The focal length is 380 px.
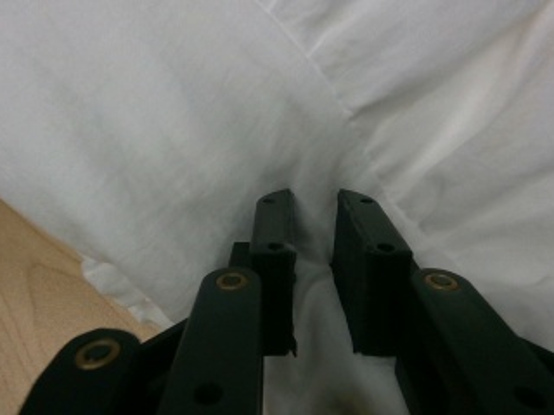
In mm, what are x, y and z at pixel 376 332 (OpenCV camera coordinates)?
(21, 26, 78)

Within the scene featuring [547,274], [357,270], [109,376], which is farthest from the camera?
[547,274]

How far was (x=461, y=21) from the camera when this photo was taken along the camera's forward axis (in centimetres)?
12.7

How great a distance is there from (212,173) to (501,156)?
0.093m

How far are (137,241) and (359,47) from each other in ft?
0.323

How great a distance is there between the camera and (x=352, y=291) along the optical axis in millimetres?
84

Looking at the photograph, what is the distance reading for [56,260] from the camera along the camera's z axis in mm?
130

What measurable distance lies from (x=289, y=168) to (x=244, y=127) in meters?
0.021

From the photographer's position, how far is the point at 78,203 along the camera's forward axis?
0.382ft

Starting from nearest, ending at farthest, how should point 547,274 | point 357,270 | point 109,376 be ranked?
point 109,376
point 357,270
point 547,274

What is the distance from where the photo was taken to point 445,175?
12.1 cm

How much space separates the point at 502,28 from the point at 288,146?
0.085 meters

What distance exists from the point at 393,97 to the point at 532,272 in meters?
0.069

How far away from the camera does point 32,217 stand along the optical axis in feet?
0.412

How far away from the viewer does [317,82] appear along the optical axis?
13.1cm

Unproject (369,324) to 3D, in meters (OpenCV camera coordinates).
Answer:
(0.019, 0.024, 0.077)

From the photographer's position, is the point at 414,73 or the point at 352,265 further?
the point at 414,73

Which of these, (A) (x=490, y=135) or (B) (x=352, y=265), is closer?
(B) (x=352, y=265)

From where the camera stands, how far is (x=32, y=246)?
13.5 centimetres

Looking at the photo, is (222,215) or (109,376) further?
(222,215)

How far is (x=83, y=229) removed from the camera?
4.58 inches

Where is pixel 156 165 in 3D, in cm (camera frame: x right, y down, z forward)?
(-3.9, -1.4, 12.1)
